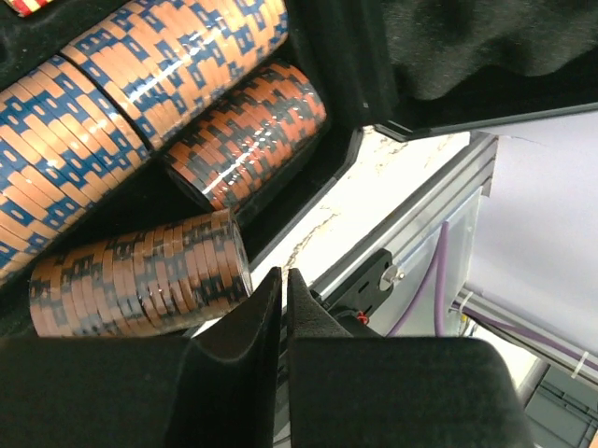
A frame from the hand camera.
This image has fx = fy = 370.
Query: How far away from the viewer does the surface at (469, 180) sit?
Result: Around 43.7 cm.
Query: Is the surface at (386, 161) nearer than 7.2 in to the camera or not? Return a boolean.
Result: false
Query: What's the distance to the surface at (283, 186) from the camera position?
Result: Close to 18.2 cm.
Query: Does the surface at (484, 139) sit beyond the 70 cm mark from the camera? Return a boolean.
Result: false
